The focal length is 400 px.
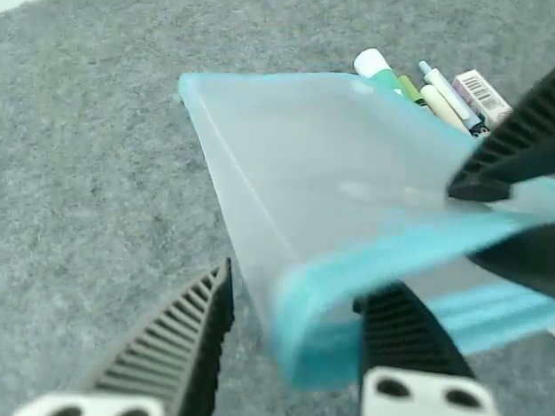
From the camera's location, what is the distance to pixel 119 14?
0.298 meters

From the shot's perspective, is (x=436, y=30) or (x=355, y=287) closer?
(x=355, y=287)

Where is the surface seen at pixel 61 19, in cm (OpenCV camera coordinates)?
(-16.2, -14.1, 30.2)

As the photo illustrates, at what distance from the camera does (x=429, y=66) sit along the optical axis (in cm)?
24.9

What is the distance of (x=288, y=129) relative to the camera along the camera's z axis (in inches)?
8.21

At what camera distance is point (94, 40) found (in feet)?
0.945

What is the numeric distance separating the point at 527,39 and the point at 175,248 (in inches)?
9.81

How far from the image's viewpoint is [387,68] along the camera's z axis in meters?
0.244

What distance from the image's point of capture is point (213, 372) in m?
0.099

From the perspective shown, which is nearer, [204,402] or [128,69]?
[204,402]

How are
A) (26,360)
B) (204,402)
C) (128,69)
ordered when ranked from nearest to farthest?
(204,402) < (26,360) < (128,69)

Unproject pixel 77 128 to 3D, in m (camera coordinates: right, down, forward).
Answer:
(-0.126, -0.050, 0.254)

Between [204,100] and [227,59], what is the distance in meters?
0.053

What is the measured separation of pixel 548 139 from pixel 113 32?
283 millimetres

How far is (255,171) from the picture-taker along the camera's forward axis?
18.7 centimetres

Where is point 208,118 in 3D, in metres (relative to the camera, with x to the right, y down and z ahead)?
(-0.038, -0.049, 0.220)

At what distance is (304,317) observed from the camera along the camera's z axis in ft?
0.325

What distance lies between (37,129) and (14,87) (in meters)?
0.046

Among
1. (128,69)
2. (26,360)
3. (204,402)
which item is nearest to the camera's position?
(204,402)

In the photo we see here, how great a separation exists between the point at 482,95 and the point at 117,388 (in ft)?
0.784

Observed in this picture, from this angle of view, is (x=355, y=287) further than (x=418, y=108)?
No

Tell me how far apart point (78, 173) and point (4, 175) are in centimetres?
4.7

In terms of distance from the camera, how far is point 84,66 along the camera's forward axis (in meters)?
0.277
